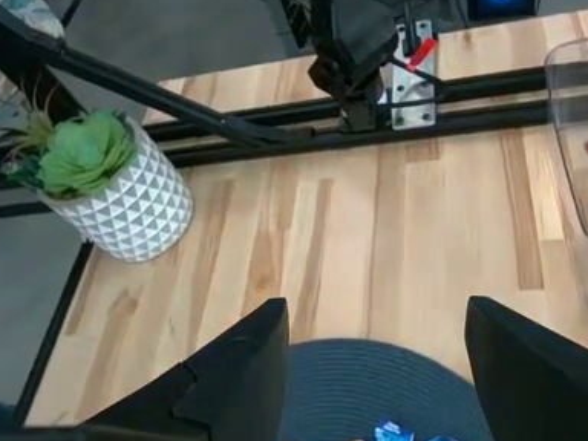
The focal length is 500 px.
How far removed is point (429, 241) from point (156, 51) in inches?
92.86

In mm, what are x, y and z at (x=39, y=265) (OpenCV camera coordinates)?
(-956, 172, 1962)

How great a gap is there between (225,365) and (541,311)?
1.406 ft

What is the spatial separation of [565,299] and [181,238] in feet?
1.425

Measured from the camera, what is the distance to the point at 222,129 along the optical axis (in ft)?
2.035

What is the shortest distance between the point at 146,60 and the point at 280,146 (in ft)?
7.000

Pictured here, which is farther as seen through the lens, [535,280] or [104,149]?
[104,149]

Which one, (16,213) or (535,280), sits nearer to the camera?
(535,280)

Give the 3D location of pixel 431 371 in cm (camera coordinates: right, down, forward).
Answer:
(12.2, 13.4, 42.9)

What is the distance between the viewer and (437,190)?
0.539 m

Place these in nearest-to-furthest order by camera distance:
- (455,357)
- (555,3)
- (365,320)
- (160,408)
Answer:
(160,408) → (455,357) → (365,320) → (555,3)

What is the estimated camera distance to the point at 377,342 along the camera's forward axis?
46.1 centimetres

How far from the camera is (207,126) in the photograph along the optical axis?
2.028 feet

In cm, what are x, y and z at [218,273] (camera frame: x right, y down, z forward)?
(-8.5, 6.0, 57.8)

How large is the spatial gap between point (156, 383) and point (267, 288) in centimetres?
47.7

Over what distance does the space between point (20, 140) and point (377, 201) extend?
0.386 meters

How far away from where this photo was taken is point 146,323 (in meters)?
0.571

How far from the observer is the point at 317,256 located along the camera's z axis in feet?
1.788

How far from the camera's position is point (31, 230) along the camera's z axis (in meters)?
2.097

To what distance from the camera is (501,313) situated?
91mm

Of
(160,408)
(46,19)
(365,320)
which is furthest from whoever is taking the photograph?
(46,19)

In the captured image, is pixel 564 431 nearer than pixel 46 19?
Yes

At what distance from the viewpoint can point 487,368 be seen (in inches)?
3.55
